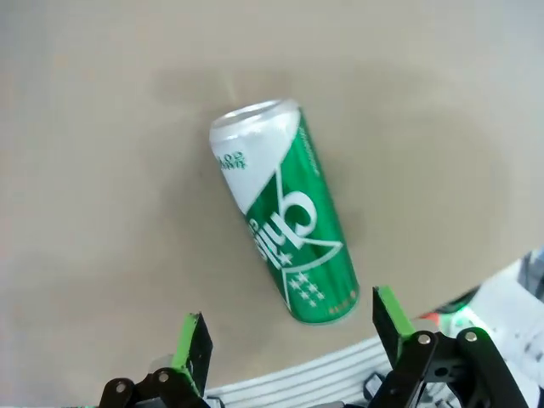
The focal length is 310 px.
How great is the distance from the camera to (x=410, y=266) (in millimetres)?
280

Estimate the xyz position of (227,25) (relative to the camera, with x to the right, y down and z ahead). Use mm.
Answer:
(-32, -123, 164)

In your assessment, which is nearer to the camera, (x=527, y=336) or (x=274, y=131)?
(x=274, y=131)

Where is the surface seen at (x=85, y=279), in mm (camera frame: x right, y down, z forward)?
(-146, 45, 199)

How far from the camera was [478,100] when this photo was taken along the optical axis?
23.5 centimetres

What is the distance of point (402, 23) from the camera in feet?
0.624

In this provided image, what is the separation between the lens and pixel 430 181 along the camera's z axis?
250mm

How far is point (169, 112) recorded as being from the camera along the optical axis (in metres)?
0.176

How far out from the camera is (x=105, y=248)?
0.642 feet

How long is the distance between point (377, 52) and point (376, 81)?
0.023 m

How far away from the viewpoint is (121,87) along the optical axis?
0.530 ft

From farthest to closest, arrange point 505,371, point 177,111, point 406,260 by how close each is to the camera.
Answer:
point 406,260 > point 177,111 > point 505,371

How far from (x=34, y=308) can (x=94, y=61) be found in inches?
7.89

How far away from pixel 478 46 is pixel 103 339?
17.04 inches

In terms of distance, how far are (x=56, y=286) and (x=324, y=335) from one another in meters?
0.242

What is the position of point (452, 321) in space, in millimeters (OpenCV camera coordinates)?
(343, 199, 514)

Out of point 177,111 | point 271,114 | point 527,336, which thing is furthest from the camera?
point 527,336

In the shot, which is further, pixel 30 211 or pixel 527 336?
pixel 527 336

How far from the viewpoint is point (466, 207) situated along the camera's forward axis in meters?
0.276

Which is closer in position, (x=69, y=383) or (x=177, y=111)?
(x=177, y=111)

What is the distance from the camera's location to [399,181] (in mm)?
240

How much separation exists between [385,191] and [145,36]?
210mm

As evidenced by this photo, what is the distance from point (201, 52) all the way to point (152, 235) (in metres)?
0.127
